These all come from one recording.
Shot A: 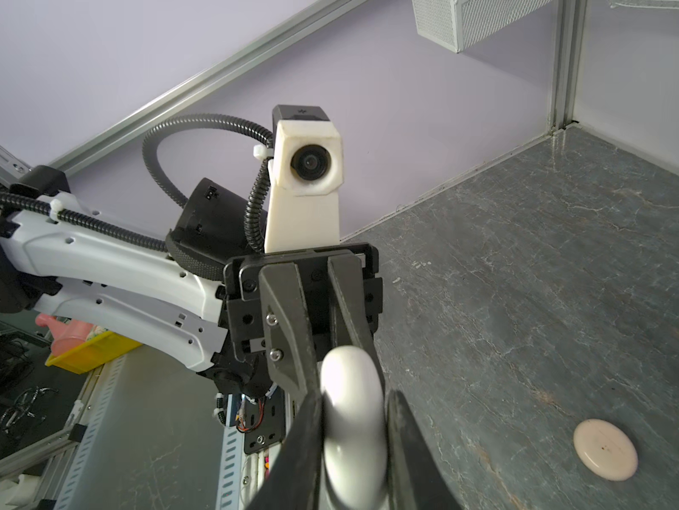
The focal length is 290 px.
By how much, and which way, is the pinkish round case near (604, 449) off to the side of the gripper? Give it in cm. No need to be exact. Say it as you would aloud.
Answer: Right by twenty-six centimetres
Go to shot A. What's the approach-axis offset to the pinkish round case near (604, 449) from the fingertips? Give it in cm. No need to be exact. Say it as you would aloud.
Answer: Eleven centimetres
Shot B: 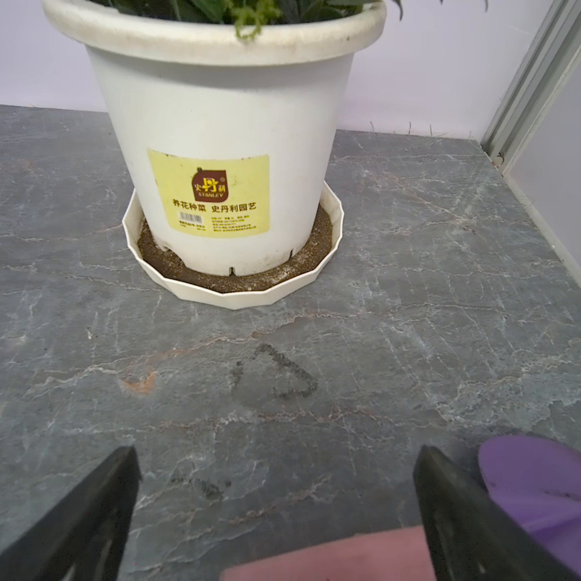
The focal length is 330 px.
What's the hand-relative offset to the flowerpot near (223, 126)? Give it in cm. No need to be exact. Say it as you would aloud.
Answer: Left by two centimetres; up by eight centimetres; forward by nine centimetres
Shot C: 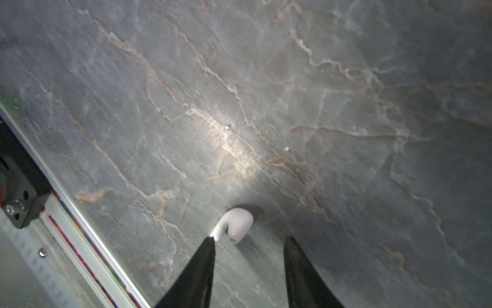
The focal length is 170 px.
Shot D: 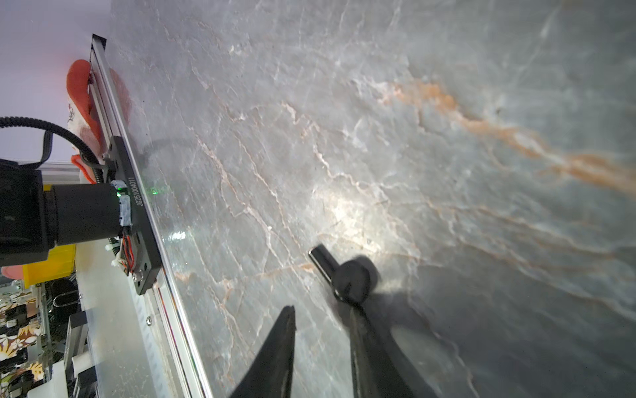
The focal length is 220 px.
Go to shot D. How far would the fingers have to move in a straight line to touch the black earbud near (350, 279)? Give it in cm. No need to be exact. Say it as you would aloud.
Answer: Two centimetres
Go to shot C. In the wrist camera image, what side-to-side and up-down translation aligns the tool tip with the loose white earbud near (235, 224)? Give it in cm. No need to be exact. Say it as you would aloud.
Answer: Left by one centimetre; up by one centimetre
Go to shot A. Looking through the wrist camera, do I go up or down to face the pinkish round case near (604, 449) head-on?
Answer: Down
